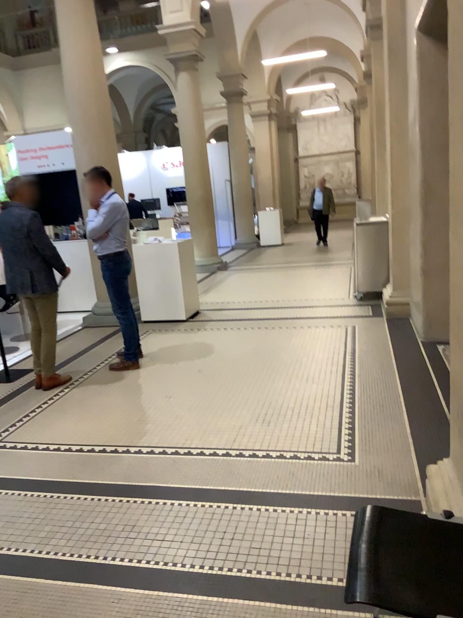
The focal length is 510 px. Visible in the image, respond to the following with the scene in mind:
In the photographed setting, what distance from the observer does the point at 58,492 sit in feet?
9.04

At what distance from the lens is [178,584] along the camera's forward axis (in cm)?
201

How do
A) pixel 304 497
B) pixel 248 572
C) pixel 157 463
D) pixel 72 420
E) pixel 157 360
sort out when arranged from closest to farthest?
pixel 248 572, pixel 304 497, pixel 157 463, pixel 72 420, pixel 157 360

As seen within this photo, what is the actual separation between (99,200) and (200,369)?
5.68 feet

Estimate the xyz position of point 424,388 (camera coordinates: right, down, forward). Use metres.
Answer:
(1.38, 0.59, 3.69)

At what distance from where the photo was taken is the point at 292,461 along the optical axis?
287 cm

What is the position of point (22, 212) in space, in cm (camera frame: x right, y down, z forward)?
(-167, -75, 407)

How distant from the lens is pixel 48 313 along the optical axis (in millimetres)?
4250

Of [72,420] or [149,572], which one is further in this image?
[72,420]

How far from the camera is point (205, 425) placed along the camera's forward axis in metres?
3.43

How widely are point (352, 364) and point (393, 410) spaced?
3.06 feet

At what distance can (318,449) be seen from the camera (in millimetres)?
2971

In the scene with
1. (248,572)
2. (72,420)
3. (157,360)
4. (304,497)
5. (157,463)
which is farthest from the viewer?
(157,360)

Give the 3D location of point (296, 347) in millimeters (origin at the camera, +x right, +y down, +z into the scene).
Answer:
(604, 380, 4828)

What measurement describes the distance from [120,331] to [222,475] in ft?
7.62

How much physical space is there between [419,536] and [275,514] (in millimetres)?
988

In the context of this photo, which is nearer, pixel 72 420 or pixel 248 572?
pixel 248 572

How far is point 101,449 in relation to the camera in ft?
10.5

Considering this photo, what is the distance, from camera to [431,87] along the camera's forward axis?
456 cm

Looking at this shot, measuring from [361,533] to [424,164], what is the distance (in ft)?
13.1

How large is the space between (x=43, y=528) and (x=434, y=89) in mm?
4586

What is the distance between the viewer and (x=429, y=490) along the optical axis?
7.23 feet
